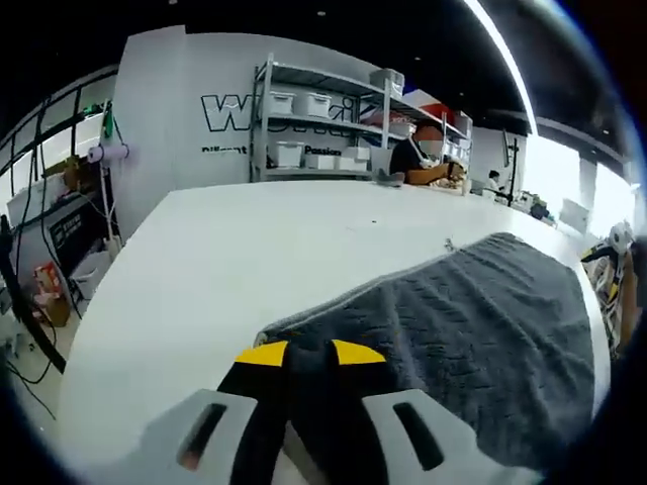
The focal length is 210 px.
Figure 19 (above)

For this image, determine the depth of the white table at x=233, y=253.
0.3 metres.
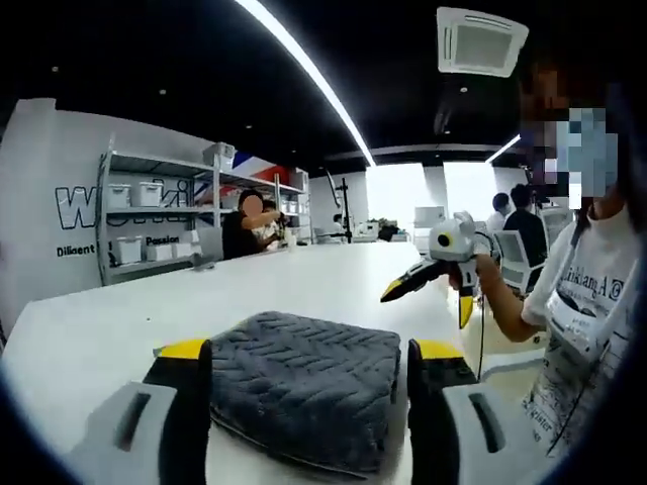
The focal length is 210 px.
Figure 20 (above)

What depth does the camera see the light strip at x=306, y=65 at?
1.6 metres.
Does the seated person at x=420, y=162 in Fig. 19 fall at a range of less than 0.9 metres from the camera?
No.
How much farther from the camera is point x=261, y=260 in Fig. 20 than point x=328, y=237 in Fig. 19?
0.9 metres.
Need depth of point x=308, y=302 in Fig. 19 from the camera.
0.2 metres.
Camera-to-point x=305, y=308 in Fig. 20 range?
0.5 metres.
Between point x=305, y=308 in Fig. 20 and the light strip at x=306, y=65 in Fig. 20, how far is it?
2.2 metres.
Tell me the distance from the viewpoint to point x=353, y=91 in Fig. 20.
2.6 metres.
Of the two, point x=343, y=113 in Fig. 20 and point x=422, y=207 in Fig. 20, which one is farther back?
Point x=422, y=207 in Fig. 20.
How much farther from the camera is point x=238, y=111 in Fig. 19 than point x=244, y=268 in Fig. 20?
1.0 metres.
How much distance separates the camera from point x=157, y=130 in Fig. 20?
2.0 metres.
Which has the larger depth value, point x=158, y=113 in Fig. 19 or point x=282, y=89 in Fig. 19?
Point x=282, y=89 in Fig. 19.
